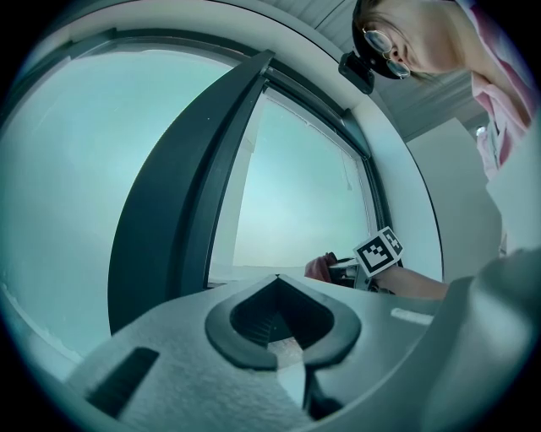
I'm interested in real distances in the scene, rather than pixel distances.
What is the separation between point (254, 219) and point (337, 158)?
652 millimetres

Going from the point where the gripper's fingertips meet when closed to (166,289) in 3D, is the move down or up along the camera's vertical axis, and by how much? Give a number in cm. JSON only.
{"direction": "down", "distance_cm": 3.7}

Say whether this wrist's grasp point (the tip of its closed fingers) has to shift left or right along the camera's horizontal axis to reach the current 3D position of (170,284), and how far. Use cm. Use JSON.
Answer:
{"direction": "left", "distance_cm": 13.5}

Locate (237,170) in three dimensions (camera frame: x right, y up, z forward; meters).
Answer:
(-0.096, 0.117, 0.334)

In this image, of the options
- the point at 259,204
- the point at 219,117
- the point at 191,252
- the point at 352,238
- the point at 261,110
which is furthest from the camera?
the point at 352,238

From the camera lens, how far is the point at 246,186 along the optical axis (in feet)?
1.10

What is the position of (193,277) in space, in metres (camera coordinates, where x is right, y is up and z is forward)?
(-0.110, -0.089, 0.151)

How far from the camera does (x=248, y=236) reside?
0.30m

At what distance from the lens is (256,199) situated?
13.34 inches

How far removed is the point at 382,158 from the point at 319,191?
656 millimetres

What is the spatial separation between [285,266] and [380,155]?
96.7 cm

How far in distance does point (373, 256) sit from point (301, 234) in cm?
21.0

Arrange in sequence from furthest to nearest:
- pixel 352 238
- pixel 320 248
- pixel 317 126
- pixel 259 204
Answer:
pixel 317 126, pixel 352 238, pixel 320 248, pixel 259 204

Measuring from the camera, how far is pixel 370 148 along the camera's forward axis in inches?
29.61

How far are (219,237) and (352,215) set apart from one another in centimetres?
59.6

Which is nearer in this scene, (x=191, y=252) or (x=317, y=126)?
(x=191, y=252)

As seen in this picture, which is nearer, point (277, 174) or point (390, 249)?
point (390, 249)

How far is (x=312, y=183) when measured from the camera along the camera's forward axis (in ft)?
1.57

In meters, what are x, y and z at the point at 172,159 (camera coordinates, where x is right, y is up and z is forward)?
(-0.148, 0.081, 0.152)

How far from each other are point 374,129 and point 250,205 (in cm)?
113.0

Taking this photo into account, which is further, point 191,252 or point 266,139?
point 266,139

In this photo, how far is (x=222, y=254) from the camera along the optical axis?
0.845 ft

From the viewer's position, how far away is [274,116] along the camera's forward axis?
0.49 m

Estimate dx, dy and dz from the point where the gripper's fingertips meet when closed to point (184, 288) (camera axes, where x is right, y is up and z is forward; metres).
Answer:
(-0.129, -0.049, 0.030)

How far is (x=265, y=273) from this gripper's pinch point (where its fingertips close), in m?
0.20

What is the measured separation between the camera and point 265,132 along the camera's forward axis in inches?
17.28

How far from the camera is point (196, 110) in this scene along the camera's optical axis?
188mm
